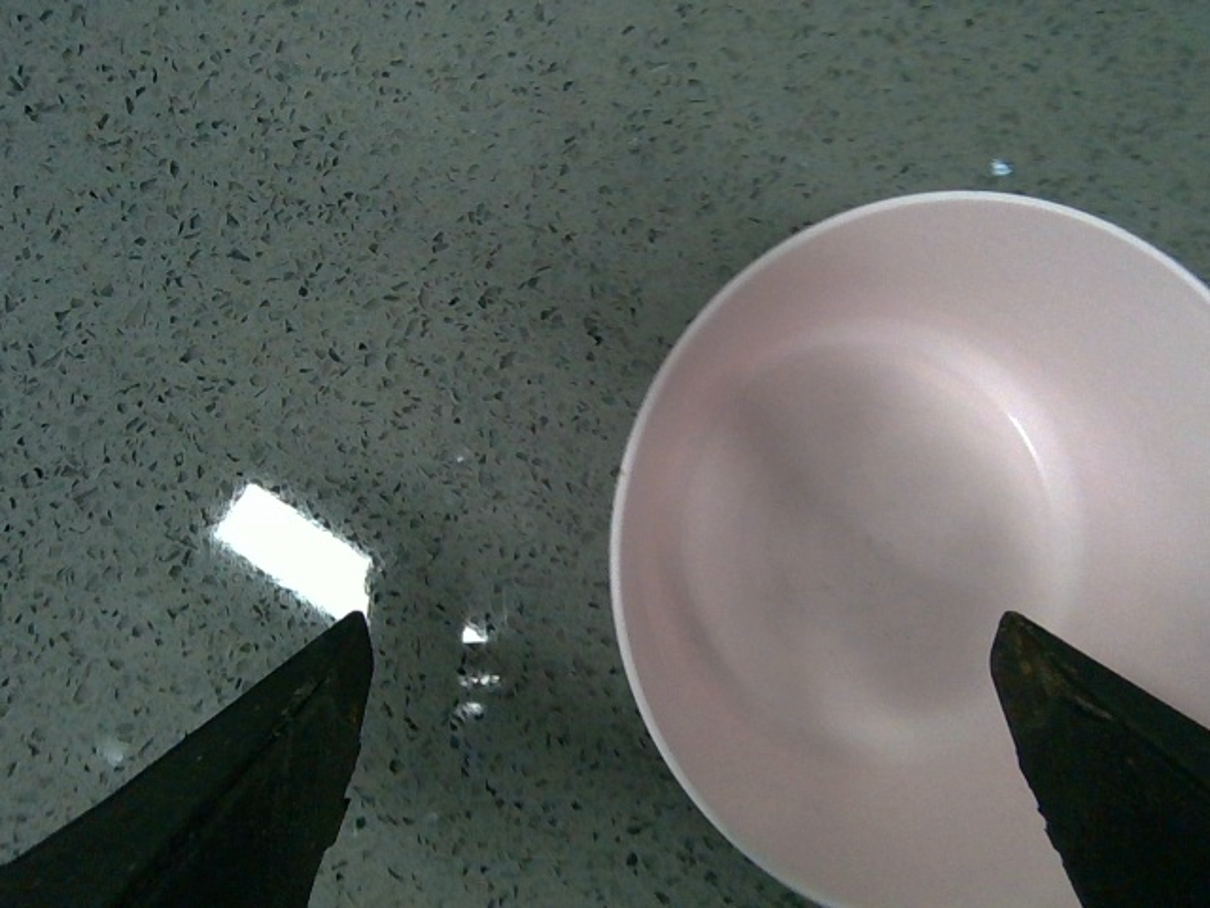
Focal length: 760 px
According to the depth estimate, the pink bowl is sixteen centimetres from the camera.
